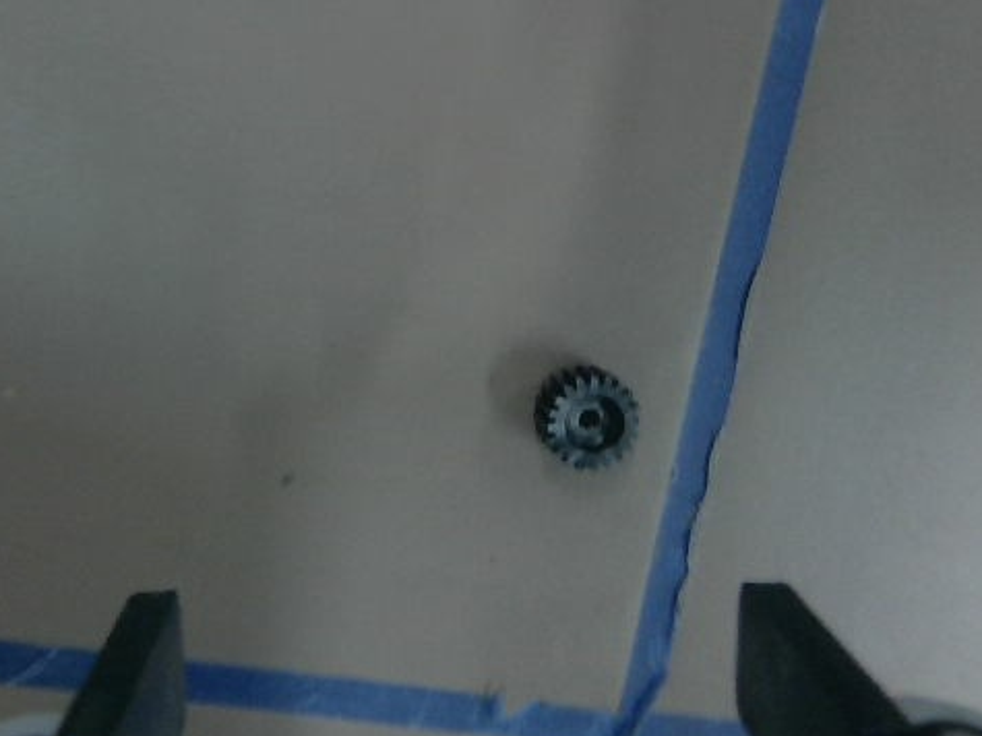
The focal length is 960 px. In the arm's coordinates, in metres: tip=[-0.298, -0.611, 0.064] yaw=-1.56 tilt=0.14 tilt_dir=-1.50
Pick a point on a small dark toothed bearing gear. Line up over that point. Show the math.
Small dark toothed bearing gear: pixel (588, 414)
Going straight down, the gripper lands at: (399, 494)
Error right in the picture ≈ 0.042 m
Error up in the picture ≈ 0.018 m
Picture right, in the arm's axes = (cos(yaw), sin(yaw)) = (cos(-1.56), sin(-1.56)) = (0.011, -1.000)
Picture up, in the arm's axes = (-sin(yaw), cos(yaw)) = (1.000, 0.011)
Move = error right * picture right + error up * picture up = 0.042 * (0.011, -1.000) + 0.018 * (1.000, 0.011) = (0.018, -0.042) m
Target = tip + move = (-0.298, -0.611) + (0.018, -0.042) = (-0.280, -0.653) m
Distance to move = sqrt(0.018^2 + (-0.042)^2) = 0.046 m
Lined up to begin with (within 0.02 m)? 0.046 >= 0.02, so no
